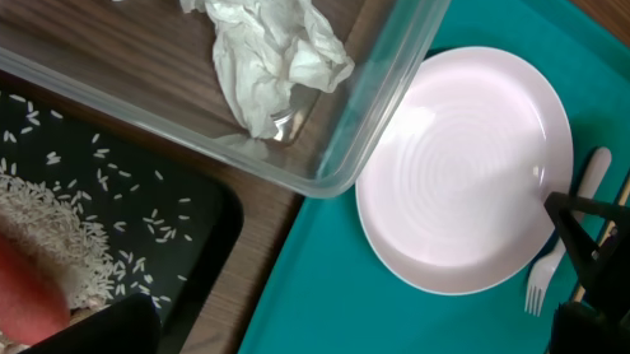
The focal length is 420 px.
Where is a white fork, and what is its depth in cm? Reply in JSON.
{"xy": [542, 270], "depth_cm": 36.3}
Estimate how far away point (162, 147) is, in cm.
25.8
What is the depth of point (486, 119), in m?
0.324
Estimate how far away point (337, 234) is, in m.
0.305
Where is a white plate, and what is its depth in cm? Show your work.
Pixel: (470, 163)
Edges: (411, 284), (532, 66)
Size in the image = √((532 − 411)² + (284 − 66)²) = 249 px
Real size ≈ 19.4 cm
Distance from the camera = focal length × real size / size in the image = 420 × 19.4 / 249 = 32.7 cm
